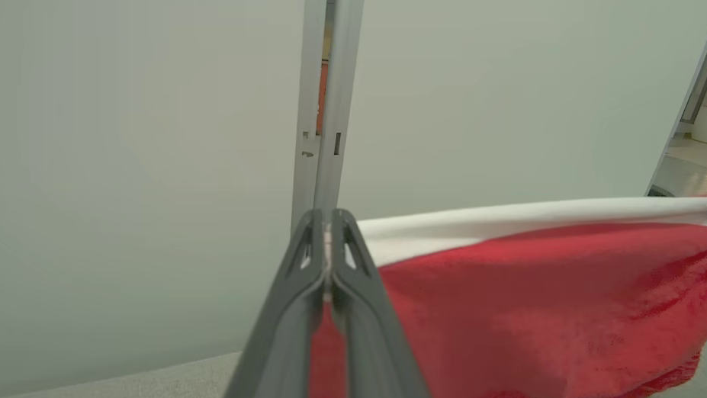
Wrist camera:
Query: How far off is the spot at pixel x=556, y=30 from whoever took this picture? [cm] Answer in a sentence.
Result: In camera coordinates, the spot at pixel x=556, y=30 has a depth of 69.8 cm.
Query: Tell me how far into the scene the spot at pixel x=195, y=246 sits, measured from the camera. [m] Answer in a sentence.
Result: The spot at pixel x=195, y=246 lies at roughly 0.516 m from the camera.
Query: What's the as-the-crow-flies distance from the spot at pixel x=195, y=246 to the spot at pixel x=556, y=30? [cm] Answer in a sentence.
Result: The spot at pixel x=556, y=30 lies at a distance from the spot at pixel x=195, y=246 of about 71.7 cm.
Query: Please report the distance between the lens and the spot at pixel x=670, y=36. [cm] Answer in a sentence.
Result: From the viewpoint of this photo, the spot at pixel x=670, y=36 is 86.0 cm away.
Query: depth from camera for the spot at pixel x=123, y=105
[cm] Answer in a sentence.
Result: The camera sees the spot at pixel x=123, y=105 at a depth of 41.4 cm.
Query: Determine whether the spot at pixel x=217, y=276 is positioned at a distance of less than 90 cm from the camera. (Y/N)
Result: Y
